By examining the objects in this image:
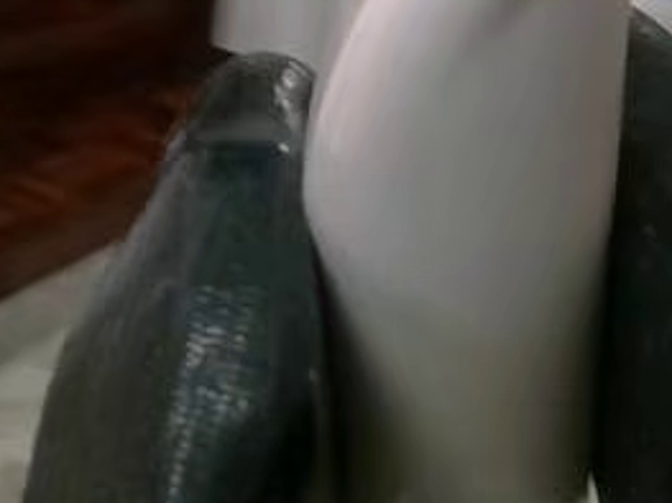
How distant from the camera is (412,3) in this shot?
0.185 feet

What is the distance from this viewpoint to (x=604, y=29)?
0.058 metres

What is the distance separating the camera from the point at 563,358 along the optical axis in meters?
0.068

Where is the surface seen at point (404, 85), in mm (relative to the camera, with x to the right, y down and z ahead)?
(4, -9, 58)

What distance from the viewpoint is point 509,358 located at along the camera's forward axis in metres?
0.066

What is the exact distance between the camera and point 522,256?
6.2cm

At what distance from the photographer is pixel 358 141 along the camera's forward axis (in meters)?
0.060

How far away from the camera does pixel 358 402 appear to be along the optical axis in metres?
0.070

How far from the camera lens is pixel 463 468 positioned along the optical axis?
0.072 m

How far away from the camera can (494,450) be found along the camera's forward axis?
0.071m

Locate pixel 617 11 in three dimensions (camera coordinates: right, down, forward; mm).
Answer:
(16, -14, 59)
